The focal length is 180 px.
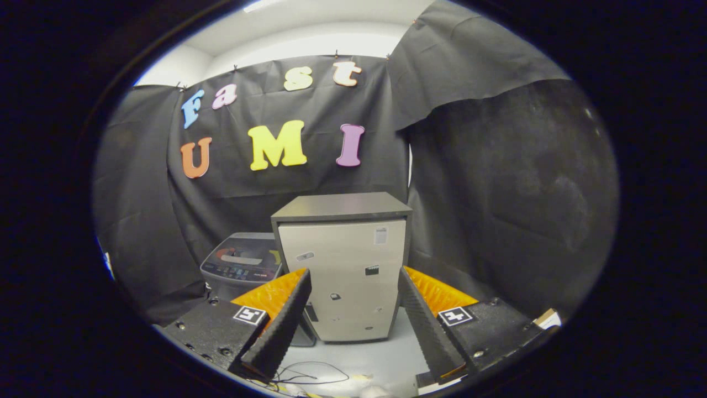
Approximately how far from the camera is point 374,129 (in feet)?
3.354

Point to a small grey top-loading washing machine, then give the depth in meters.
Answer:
(240, 265), 0.526 meters

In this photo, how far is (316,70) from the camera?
2.874 ft

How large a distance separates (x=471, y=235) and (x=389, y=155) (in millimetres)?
696

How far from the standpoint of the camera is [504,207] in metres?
0.433

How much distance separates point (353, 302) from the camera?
52.0 centimetres

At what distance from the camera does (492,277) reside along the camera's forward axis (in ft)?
1.547

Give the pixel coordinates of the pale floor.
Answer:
[386, 348]

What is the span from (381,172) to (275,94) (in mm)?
936

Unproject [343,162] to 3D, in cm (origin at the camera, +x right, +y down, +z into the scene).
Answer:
(-8.8, -26.5, 104.6)

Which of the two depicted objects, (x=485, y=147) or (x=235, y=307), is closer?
(x=235, y=307)

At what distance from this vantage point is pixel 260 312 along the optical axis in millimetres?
67

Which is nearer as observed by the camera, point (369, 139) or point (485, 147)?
point (485, 147)

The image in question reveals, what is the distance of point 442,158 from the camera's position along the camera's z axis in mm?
735

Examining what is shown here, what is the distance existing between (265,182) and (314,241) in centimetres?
73.9

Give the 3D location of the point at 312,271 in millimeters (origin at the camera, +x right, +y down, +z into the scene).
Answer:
(-135, 239, 477)

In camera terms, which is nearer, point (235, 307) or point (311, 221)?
point (235, 307)

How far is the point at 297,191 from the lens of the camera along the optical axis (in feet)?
3.393

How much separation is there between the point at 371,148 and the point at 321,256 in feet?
2.658
